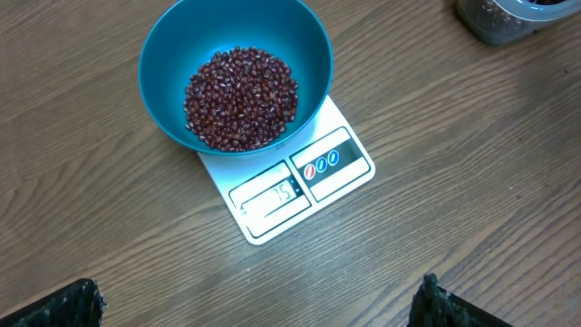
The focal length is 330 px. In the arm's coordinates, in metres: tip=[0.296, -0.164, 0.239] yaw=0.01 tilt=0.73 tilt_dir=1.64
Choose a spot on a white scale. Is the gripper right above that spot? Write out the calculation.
White scale: at (277, 183)
Where the gripper would land: (271, 282)
Gap right in the picture: about 0.008 m
Gap up in the picture: about 0.098 m
Picture right, in the arm's axes = (cos(yaw), sin(yaw)) = (cos(0.01), sin(0.01)) = (1.000, 0.010)
Picture up, in the arm's axes = (-sin(yaw), cos(yaw)) = (-0.010, 1.000)
Move = gap right * picture right + gap up * picture up = 0.008 * (1.000, 0.010) + 0.098 * (-0.010, 1.000) = (0.007, 0.098) m
Goal = tip + move = (0.296, -0.164) + (0.007, 0.098) = (0.303, -0.066) m
Length of the move = sqrt(0.007^2 + 0.098^2) = 0.098 m
Lined up (within 0.02 m)? 0.098 >= 0.02, so no
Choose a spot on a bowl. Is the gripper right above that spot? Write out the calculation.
Bowl: at (204, 26)
Where the gripper would land: (271, 282)
Gap right in the picture: about -0.066 m
Gap up in the picture: about 0.246 m
Picture right, in the arm's axes = (cos(yaw), sin(yaw)) = (cos(0.01), sin(0.01)) = (1.000, 0.010)
Picture up, in the arm's axes = (-sin(yaw), cos(yaw)) = (-0.010, 1.000)
Move = gap right * picture right + gap up * picture up = -0.066 * (1.000, 0.010) + 0.246 * (-0.010, 1.000) = (-0.068, 0.245) m
Goal = tip + move = (0.296, -0.164) + (-0.068, 0.245) = (0.228, 0.081) m
Length of the move = sqrt((-0.068)^2 + 0.245^2) = 0.254 m
Lined up (within 0.02 m)? 0.254 >= 0.02, so no
